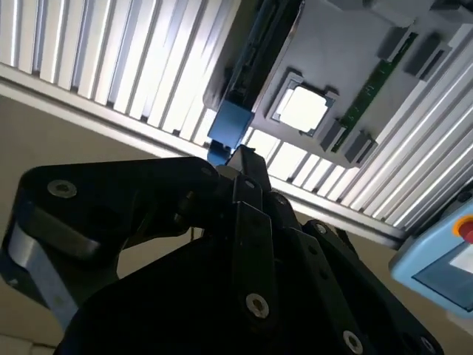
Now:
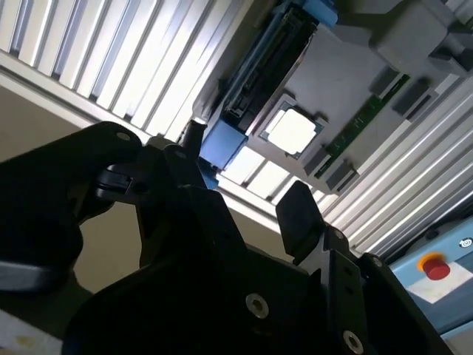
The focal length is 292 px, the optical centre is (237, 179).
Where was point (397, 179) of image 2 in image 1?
[420, 143]
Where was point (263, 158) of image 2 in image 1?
[278, 140]
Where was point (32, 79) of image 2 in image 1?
[55, 95]
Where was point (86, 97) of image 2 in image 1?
[104, 105]
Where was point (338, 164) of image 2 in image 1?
[355, 136]
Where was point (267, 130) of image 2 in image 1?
[278, 111]
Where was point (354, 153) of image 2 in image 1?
[370, 122]
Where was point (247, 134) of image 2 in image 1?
[253, 111]
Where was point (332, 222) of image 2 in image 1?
[358, 197]
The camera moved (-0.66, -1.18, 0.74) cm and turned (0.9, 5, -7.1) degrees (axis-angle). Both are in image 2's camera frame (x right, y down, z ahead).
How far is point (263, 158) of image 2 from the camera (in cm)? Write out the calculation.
Same point in image 1: (278, 140)
Lens distortion: small
Corrected for the turn = (278, 140) rotated by (-0.9, -5, 7.1) degrees = (256, 149)
Shift in y = 149 − 158 = -9 px, too small to triangulate
Depth by eye ≈ 35.4 cm
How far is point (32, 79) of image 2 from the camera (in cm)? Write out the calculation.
Same point in image 1: (55, 95)
Lens distortion: small
Corrected for the turn = (55, 95) rotated by (-0.9, -5, 7.1) degrees = (31, 70)
Shift in y = 70 − 79 = -9 px, too small to triangulate
Depth by eye ≈ 30.3 cm
